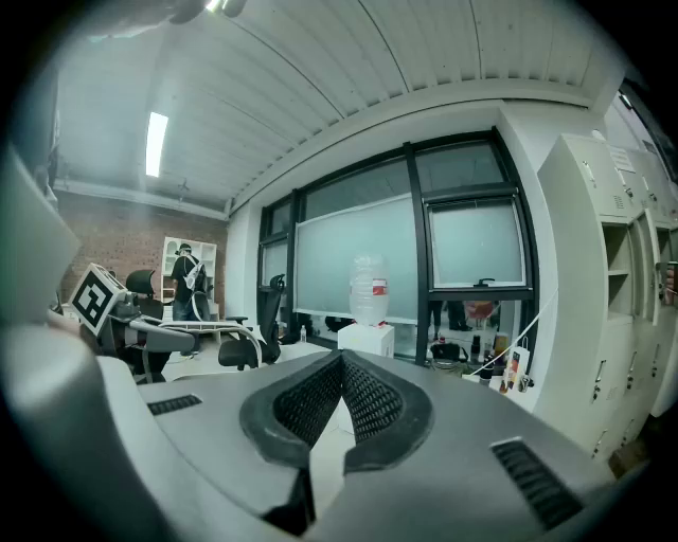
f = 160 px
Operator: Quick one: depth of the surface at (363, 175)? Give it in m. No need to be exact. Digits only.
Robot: 1.8
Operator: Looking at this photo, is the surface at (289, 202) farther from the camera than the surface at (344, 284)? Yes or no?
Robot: Yes
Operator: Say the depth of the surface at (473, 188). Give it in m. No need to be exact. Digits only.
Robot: 1.0
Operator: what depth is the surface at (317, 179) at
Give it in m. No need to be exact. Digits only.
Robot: 2.1
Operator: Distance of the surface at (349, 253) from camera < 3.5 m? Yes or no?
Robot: Yes
